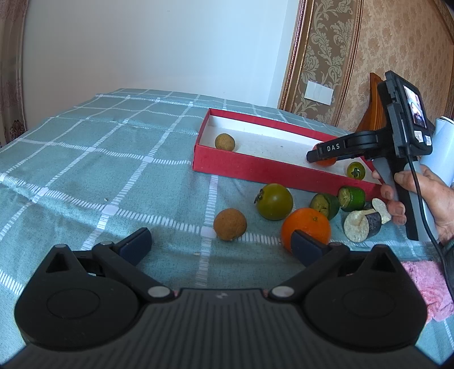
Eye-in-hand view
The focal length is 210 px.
Question: A mislabeled point sits on the orange fruit seen at <306, 219> although it was supposed to mark the small brown fruit seen at <229, 224>. Is the mistake an offset to the left or right?
Answer: right

Question: Suppose the left side of the image were blacked out. Would the orange fruit seen at <306, 219> be hidden?
Answer: no

